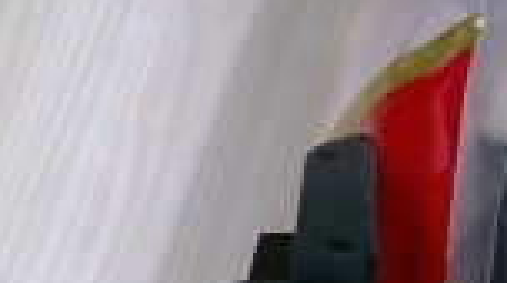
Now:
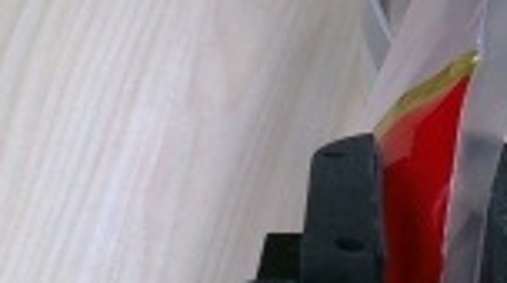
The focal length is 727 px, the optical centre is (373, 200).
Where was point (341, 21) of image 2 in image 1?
out of view
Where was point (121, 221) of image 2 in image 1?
[114, 127]
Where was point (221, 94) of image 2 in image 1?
[222, 0]
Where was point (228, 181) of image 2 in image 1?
[226, 90]
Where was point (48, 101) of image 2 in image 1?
[39, 1]
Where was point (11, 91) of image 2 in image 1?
out of view
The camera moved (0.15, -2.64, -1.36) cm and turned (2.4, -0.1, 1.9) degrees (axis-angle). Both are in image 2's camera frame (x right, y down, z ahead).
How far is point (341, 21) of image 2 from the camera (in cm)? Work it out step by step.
Same point in image 1: out of view, so can't triangulate
Estimated depth ~ 38.4 cm
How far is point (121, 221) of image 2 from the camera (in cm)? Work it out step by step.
Same point in image 1: (114, 127)
Lens distortion: small
Without the rotation = (114, 127) rotated by (-2.4, 0.1, -1.9) degrees = (114, 166)
Parallax in y = 166 - 221 = -55 px
Pixels from centre = 166 - 200 = -34 px
Depth = (focal length * move down - pixels from centre * move ahead) / parallax = (727 * (-2.64) - (-34) * (-1.36)) / (-55) = (-1919.28 - 46.24) / (-55) = -1965.52 / (-55) = 35.7 cm
